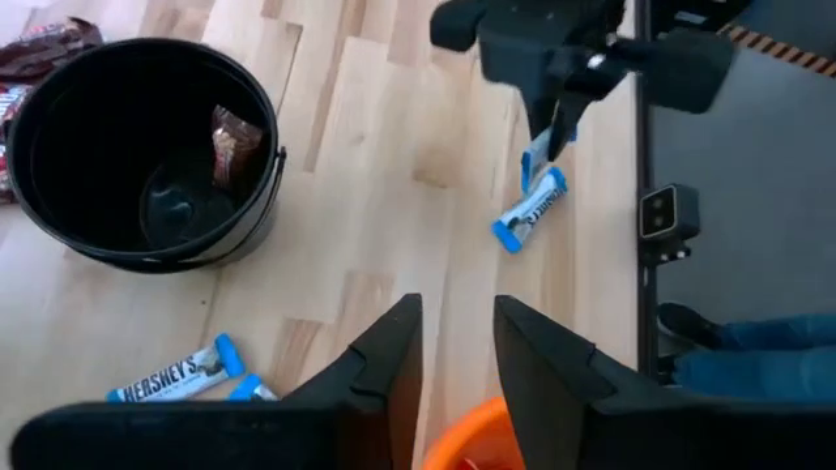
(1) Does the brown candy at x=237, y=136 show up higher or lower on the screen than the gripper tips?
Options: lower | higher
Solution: higher
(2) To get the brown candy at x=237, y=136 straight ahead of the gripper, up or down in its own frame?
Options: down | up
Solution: up
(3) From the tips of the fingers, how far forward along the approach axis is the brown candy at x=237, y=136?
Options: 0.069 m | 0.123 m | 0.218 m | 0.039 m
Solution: 0.218 m
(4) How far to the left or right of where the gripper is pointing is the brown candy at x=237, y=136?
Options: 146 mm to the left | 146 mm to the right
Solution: 146 mm to the left
